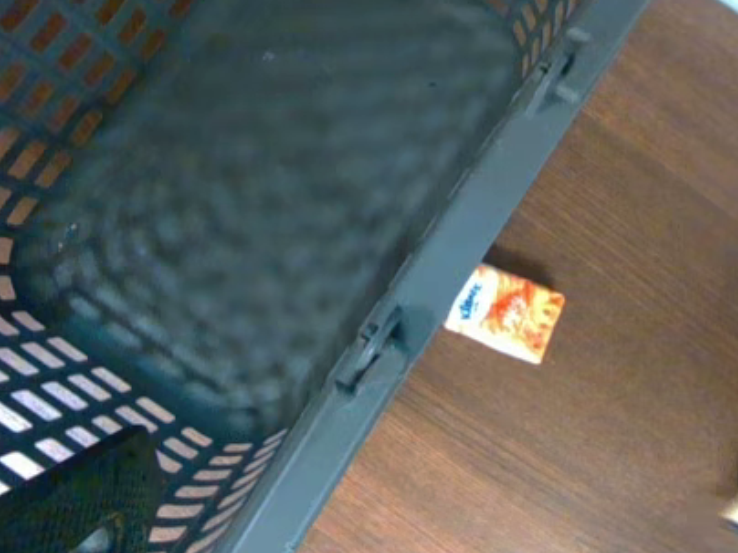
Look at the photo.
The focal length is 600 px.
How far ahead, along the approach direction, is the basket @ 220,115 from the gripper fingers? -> Something like 35.9 centimeters.
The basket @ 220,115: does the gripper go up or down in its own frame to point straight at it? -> Shift down.
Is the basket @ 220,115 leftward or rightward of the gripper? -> Pretty sure it's left.
